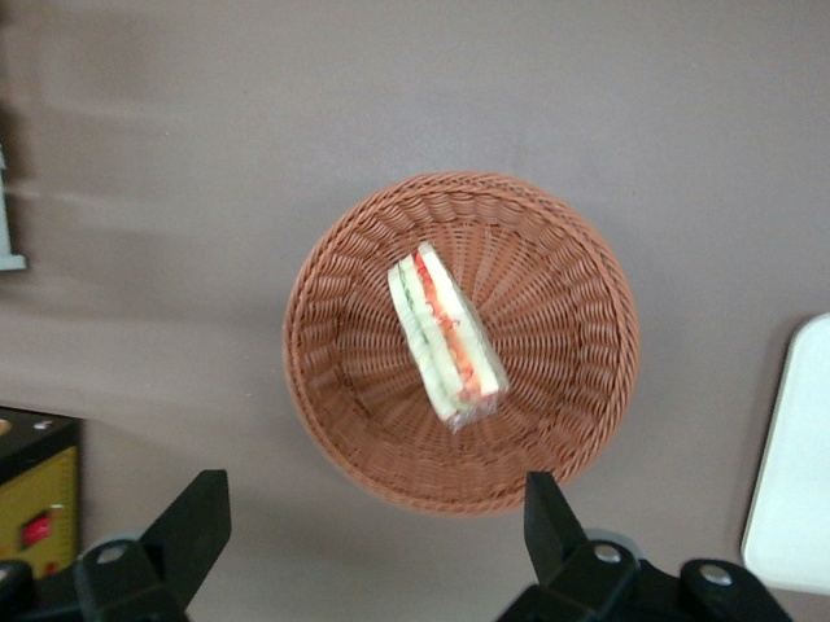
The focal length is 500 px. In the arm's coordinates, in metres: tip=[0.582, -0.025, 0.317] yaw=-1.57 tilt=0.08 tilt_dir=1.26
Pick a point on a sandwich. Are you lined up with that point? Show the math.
Sandwich: at (445, 340)
Where the gripper would land: (421, 347)
Offset right in the picture ≈ 0.017 m
Offset up in the picture ≈ 0.006 m
Picture right, in the arm's axes = (cos(yaw), sin(yaw)) = (cos(-1.57), sin(-1.57)) = (0.001, -1.000)
Picture up, in the arm's axes = (-sin(yaw), cos(yaw)) = (1.000, 0.001)
Move = offset right × picture right + offset up × picture up = 0.017 × (0.001, -1.000) + 0.006 × (1.000, 0.001) = (0.006, -0.017) m
Goal = tip + move = (0.582, -0.025) + (0.006, -0.017) = (0.588, -0.042) m
Length of the move = √(0.006² + (-0.017)²) = 0.018 m
Lined up (within 0.02 m)? 0.018 < 0.02, so yes
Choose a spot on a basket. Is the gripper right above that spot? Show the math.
Basket: at (559, 272)
Where the gripper would land: (421, 347)
Offset right in the picture ≈ 0.117 m
Offset up in the picture ≈ 0.050 m
Picture right, in the arm's axes = (cos(yaw), sin(yaw)) = (cos(-1.57), sin(-1.57)) = (0.001, -1.000)
Picture up, in the arm's axes = (-sin(yaw), cos(yaw)) = (1.000, 0.001)
Move = offset right × picture right + offset up × picture up = 0.117 × (0.001, -1.000) + 0.050 × (1.000, 0.001) = (0.050, -0.117) m
Goal = tip + move = (0.582, -0.025) + (0.050, -0.117) = (0.632, -0.142) m
Length of the move = √(0.050² + (-0.117)²) = 0.127 m
Lined up (within 0.02 m)? 0.127 ≥ 0.02, so no
